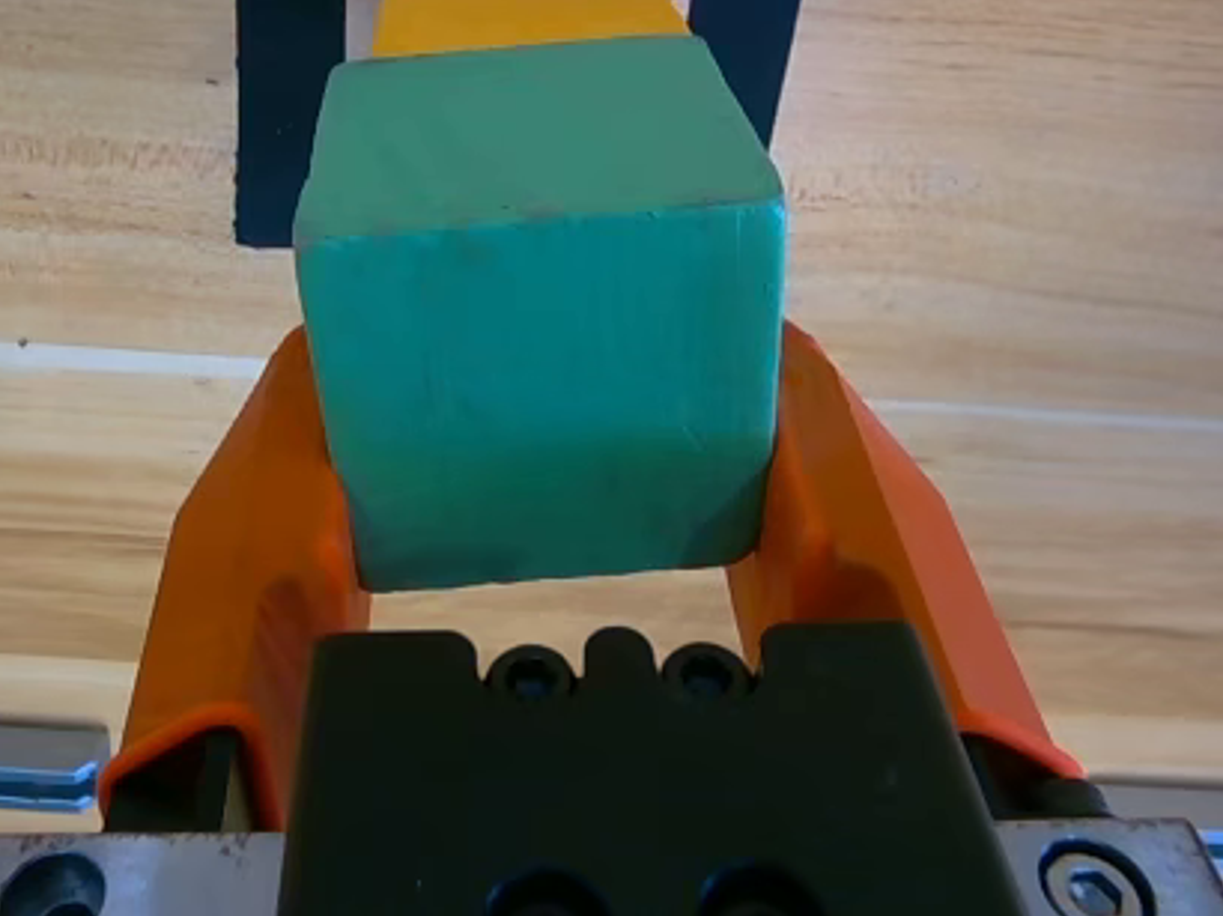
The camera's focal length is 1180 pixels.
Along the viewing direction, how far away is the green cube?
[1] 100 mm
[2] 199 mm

1

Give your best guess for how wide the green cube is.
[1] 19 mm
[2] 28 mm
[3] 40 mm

3

